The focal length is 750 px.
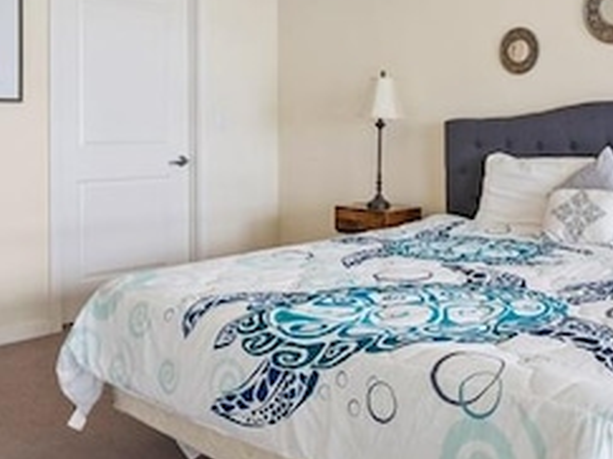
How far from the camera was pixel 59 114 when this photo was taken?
442cm

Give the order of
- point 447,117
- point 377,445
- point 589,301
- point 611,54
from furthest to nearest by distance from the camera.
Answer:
point 447,117, point 611,54, point 589,301, point 377,445

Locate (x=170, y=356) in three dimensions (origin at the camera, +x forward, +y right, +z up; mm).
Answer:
(2216, -360, -340)

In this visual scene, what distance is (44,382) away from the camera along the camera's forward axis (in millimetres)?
3694

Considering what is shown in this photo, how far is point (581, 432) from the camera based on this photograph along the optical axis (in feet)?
4.39

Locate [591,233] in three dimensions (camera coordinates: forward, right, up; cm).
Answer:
(289, 115, -2)

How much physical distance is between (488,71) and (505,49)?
0.17m

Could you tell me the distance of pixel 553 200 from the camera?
3104 millimetres

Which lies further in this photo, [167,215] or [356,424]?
[167,215]

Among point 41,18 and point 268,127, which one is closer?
point 41,18

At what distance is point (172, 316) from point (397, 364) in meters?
0.82

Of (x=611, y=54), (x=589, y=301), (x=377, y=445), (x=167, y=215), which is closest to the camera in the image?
(x=377, y=445)

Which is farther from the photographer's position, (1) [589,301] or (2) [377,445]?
(1) [589,301]

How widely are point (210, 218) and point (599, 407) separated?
3.95 m

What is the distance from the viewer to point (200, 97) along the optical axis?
4.96 meters

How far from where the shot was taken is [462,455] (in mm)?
1512

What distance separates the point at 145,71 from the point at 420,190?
188cm

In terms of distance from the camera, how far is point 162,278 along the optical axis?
2.51 metres

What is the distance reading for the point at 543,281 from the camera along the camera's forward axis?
2.32 metres

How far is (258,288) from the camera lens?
2.33 meters

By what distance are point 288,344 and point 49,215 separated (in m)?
2.91

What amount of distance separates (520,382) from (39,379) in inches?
109

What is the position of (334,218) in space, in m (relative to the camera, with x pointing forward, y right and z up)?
(4.85, 0.20, 0.09)
